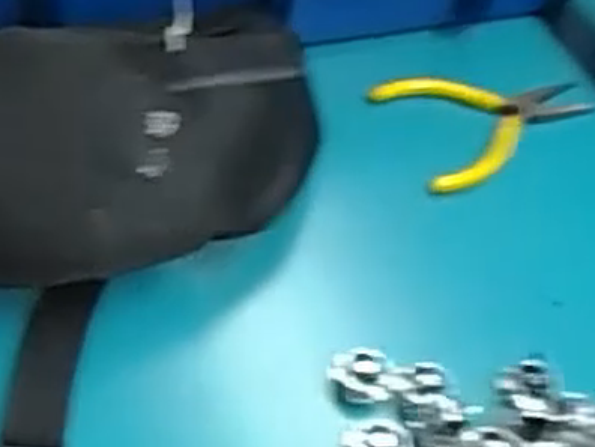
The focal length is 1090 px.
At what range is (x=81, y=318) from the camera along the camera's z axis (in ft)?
1.56

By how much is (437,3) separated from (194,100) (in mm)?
190

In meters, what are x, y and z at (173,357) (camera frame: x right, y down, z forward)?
(-0.058, 0.062, 0.499)

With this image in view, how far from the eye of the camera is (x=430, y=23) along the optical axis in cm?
65.5

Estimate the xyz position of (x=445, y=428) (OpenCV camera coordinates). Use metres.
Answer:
(0.063, 0.088, 0.472)

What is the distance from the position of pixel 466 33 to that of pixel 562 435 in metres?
0.27

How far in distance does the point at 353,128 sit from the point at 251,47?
87mm

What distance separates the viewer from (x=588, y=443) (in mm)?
480

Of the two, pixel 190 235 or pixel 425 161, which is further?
pixel 425 161

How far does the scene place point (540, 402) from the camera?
48.6 cm

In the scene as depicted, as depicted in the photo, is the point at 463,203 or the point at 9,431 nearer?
the point at 9,431

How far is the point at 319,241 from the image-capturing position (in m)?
0.55

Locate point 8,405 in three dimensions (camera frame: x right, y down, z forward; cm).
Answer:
(-12.3, 7.7, 45.2)

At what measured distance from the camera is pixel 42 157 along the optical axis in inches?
18.08

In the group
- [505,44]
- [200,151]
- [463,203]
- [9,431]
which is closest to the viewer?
[9,431]

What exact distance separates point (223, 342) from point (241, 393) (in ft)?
0.10

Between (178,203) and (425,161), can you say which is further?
(425,161)

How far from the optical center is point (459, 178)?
1.911 ft

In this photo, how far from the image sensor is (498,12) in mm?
664

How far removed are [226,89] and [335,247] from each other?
0.10 m

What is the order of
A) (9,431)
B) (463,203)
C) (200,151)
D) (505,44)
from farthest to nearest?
(505,44)
(463,203)
(200,151)
(9,431)

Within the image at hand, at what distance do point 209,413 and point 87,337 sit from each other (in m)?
0.06

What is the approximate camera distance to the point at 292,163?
0.52 m
